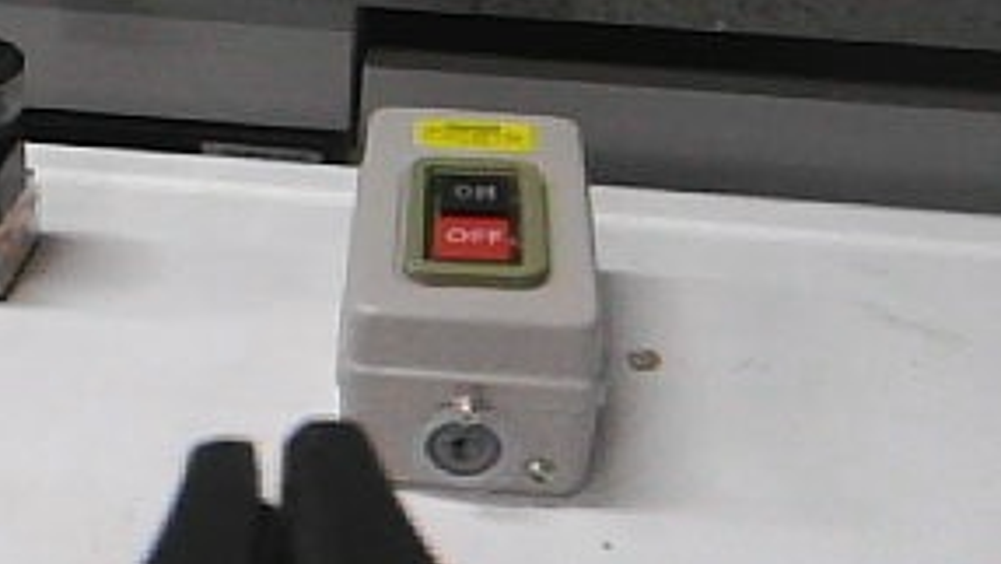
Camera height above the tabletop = 260 millimetres
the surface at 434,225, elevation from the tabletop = 53 millimetres
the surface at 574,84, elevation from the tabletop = 31 millimetres
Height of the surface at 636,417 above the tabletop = 0 millimetres
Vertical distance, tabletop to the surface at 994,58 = 49 millimetres
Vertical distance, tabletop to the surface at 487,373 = 36 millimetres
